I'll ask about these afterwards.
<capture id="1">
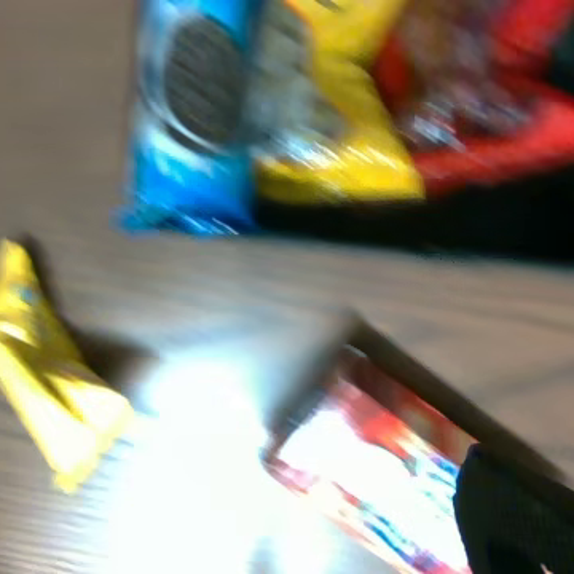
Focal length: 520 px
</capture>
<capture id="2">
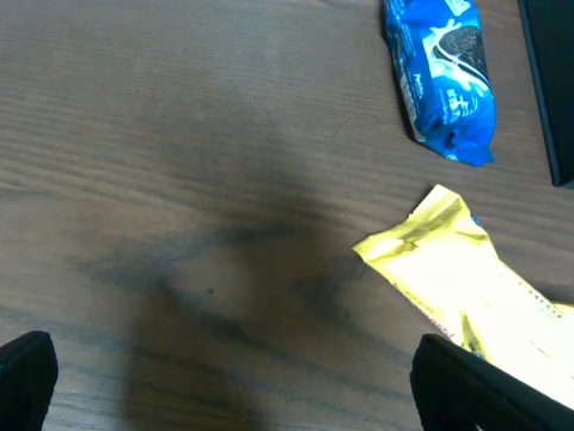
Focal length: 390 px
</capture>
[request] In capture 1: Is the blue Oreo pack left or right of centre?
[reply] left
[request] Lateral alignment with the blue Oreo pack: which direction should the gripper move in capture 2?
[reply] right
